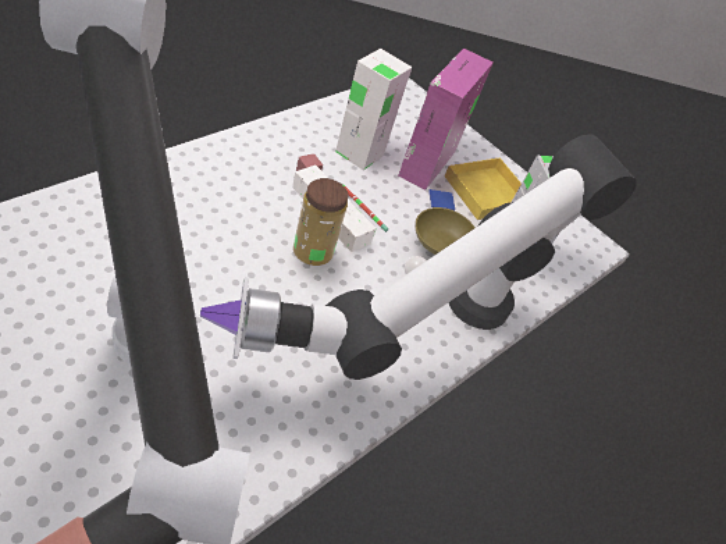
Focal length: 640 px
[INFO] lens-to-spot at pixel column 404, row 116 distance: 143 cm
[INFO] the jar at column 320, row 221 depth estimate: 100 cm
[INFO] closest to lens, the bowl at column 441, row 228 or the spot at pixel column 395, row 310: the spot at pixel column 395, row 310
[INFO] real distance the jar at column 320, row 221 to the tray at column 483, row 184: 46 cm
[INFO] the tray at column 483, row 184 distance from lens: 133 cm
[INFO] depth of the box at column 444, row 117: 116 cm
[INFO] the spot at pixel column 356, row 123 distance from viewpoint: 122 cm
[INFO] distance from camera to the spot at pixel column 224, row 316: 81 cm
